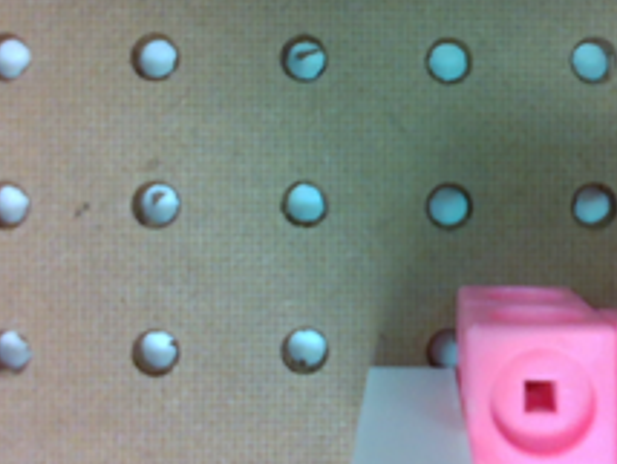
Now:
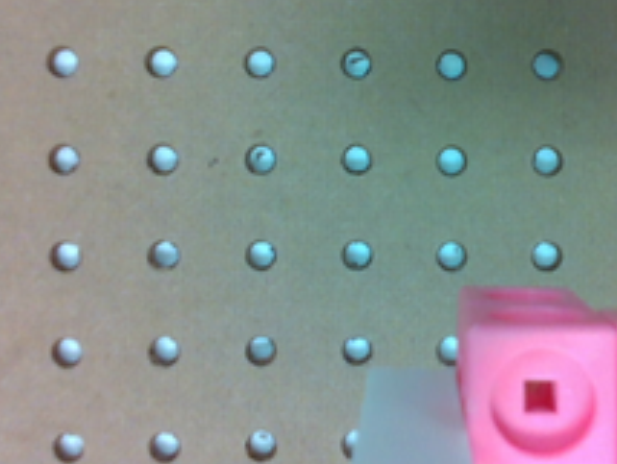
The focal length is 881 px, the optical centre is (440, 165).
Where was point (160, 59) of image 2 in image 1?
[3, 52]
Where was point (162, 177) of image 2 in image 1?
[5, 232]
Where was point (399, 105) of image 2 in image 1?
[369, 121]
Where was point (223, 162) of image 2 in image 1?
[98, 210]
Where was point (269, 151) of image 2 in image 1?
[171, 192]
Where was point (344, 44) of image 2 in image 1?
[285, 29]
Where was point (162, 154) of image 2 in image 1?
[6, 197]
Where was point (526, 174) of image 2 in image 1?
[562, 226]
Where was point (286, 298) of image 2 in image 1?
[195, 418]
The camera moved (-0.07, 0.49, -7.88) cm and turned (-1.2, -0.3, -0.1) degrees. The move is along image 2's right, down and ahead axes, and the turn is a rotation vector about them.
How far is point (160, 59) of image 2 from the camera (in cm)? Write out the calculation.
In image 1: (3, 52)
Lens distortion: small
Corrected for the turn = (3, 52) rotated by (1.2, 0.3, 0.1) degrees = (8, 33)
Disparity in x = 8 − 160 = -152 px
Pixels from centre = 8 − 440 = -432 px
Depth = (focal length × move right − pixels from centre × move ahead) ÷ disparity = (881 × (-0.07) − (-432) × (-7.88)) ÷ (-152) = (-61.67 − 3404.16) ÷ (-152) = -3465.83 ÷ (-152) = 22.8 cm
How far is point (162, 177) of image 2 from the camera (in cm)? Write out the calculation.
In image 1: (5, 232)
Lens distortion: small
Corrected for the turn = (5, 232) rotated by (1.2, 0.3, 0.1) degrees = (11, 213)
Disparity in x = 11 − 162 = -151 px
Pixels from centre = 11 − 440 = -429 px
Depth = (focal length × move right − pixels from centre × move ahead) ÷ disparity = (881 × (-0.07) − (-429) × (-7.88)) ÷ (-151) = (-61.67 − 3380.52) ÷ (-151) = -3442.19 ÷ (-151) = 22.8 cm
